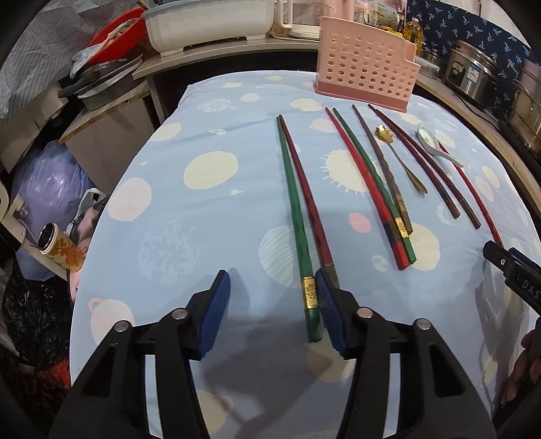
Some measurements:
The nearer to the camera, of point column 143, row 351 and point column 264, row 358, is point column 143, row 351.
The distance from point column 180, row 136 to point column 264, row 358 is two hundred forty-four millimetres.
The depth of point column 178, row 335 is sixty-three millimetres.
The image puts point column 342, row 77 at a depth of two hundred seventy-four millimetres.
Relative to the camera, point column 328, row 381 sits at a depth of eighty-nine millimetres.
